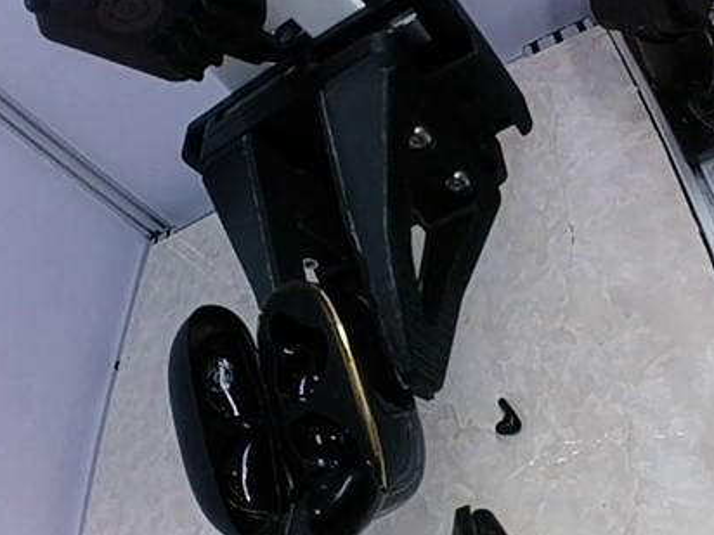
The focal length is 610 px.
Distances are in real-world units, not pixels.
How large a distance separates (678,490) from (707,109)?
0.970ft

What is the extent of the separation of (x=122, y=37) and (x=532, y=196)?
0.443m

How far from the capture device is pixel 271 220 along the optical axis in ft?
0.513

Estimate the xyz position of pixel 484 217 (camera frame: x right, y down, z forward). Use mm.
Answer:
(36, -14, 171)

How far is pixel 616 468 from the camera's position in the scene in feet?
1.171

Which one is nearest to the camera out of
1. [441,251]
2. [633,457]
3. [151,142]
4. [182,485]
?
[441,251]

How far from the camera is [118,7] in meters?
0.117

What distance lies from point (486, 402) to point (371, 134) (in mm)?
341

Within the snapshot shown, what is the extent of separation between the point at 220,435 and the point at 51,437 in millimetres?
703

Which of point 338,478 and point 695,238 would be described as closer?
point 338,478

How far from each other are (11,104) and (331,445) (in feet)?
2.820

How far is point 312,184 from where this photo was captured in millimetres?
174

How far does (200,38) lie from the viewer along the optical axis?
0.441 ft

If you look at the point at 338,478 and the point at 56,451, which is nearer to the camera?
the point at 338,478

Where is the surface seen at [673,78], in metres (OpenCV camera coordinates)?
(0.267, -0.157, 0.452)

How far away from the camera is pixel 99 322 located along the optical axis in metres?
0.826

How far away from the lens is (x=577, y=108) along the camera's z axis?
53.8 cm

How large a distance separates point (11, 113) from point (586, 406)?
82.1 cm

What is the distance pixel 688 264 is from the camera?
1.295ft

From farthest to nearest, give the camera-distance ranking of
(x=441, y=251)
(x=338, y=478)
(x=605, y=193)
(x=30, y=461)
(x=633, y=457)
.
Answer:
1. (x=30, y=461)
2. (x=605, y=193)
3. (x=633, y=457)
4. (x=441, y=251)
5. (x=338, y=478)

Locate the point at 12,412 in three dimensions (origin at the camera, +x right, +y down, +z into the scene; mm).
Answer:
(-425, 184, 664)

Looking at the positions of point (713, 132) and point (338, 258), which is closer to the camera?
point (338, 258)

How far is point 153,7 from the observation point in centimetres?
12.1
